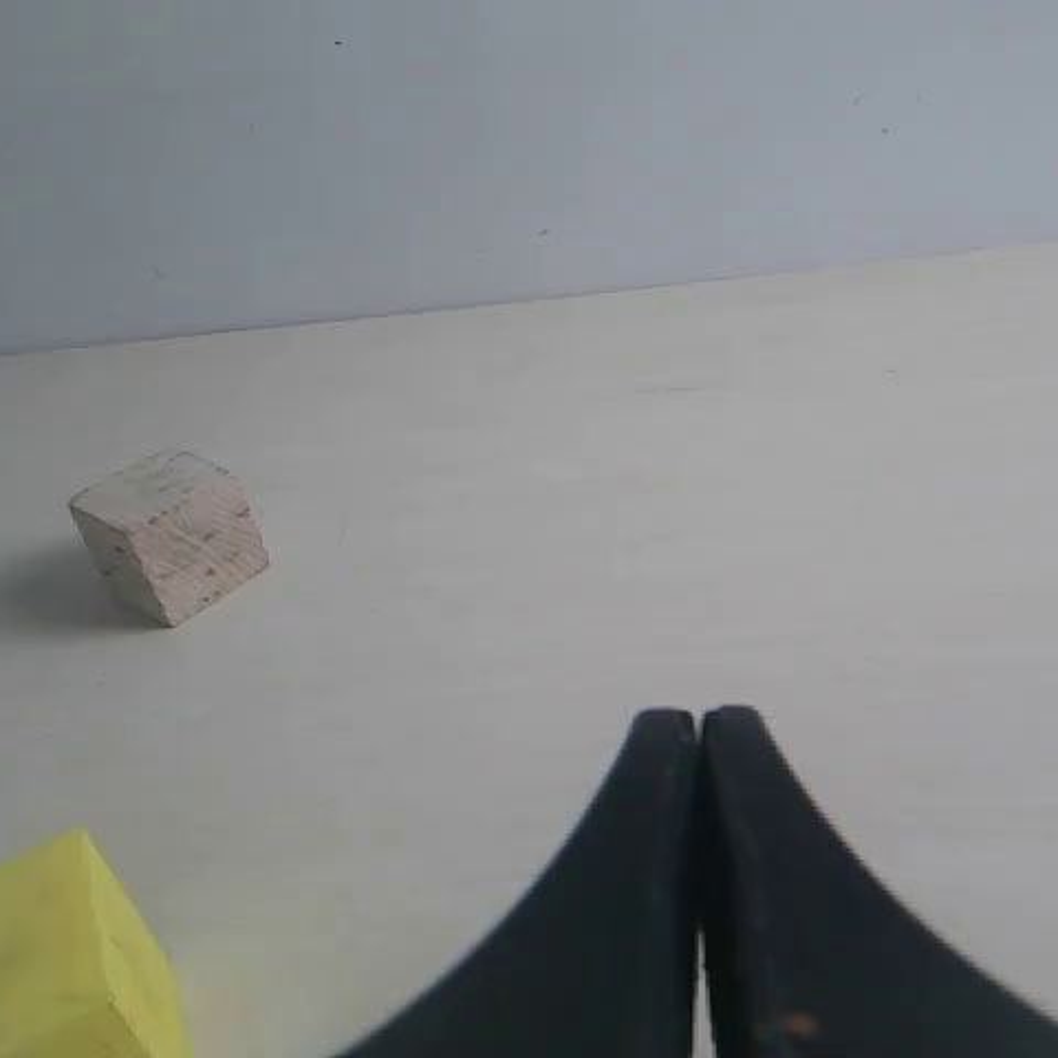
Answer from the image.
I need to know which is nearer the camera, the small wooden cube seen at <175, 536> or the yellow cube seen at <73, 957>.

the yellow cube

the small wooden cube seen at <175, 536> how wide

about 67mm

